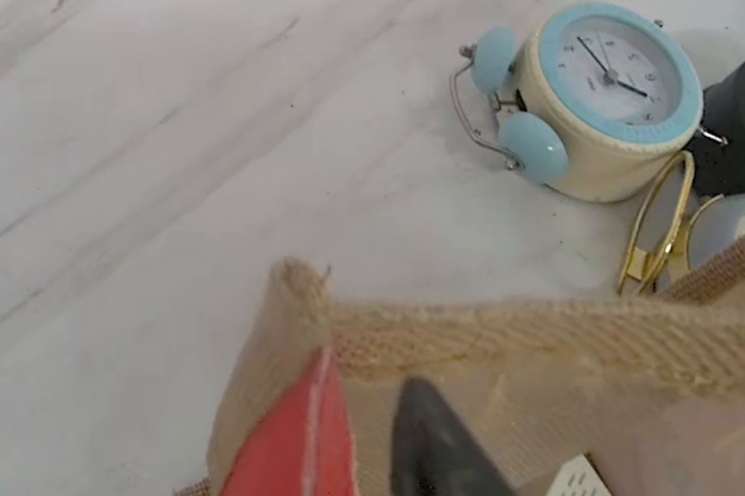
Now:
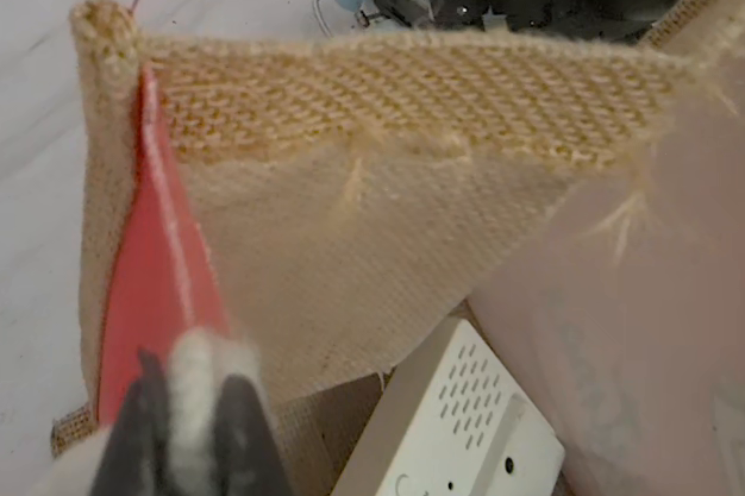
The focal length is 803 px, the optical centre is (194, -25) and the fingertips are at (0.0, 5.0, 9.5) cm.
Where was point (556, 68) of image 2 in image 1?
[686, 328]
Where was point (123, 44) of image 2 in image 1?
[314, 309]
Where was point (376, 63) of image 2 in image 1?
[527, 319]
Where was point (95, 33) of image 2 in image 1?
[291, 296]
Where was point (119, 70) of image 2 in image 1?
[309, 331]
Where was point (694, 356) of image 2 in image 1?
out of view
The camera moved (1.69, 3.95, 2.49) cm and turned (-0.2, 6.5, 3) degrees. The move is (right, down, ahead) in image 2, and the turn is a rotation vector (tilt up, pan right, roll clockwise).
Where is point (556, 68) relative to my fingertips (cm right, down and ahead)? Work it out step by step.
Match in image 1: (686, 328)
Lens distortion: small, but non-square pixels can throw off triangulation
Estimated depth ≈ 11.1 cm
Right of the camera = (x − centre x) × depth / focal length = (556 − 194) × 11.1 / 803 = 5.0 cm
Down from the camera = (y − centre y) × depth / focal length = (68 − (-25)) × 11.1 / 803 = 1.3 cm
Offset = (right, down, depth) − fingertips = (5.0, 1.3, 11.1) − (0.0, 5.0, 9.5) = (5.0, -3.7, 1.6) cm
Between the fingers? no
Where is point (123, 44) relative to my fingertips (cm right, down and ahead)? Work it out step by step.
Match in image 1: (314, 309)
Lens distortion: small
Without the rotation = (314, 309) rotated by (0.2, -6.5, -3) degrees = (239, 298)
Parallax in y = 298 − 44 = 254 px
Pixels from centre = 298 − (-25) = 323 px
Depth = (focal length × move down − pixels from centre × move ahead) / parallax = (803 × 3.95 − 323 × 2.49) / 254 = (3171.85 − 804.27) / 254 = 2367.58 / 254 = 9.3 cm
Right of the camera = (x − centre x) × depth / focal length = (123 − 194) × 9.3 / 803 = -0.8 cm
Down from the camera = (y − centre y) × depth / focal length = (44 − (-25)) × 9.3 / 803 = 0.8 cm
Offset = (right, down, depth) − fingertips = (-0.8, 0.8, 9.3) − (0.0, 5.0, 9.5) = (-0.8, -4.2, -0.2) cm
Between the fingers? no
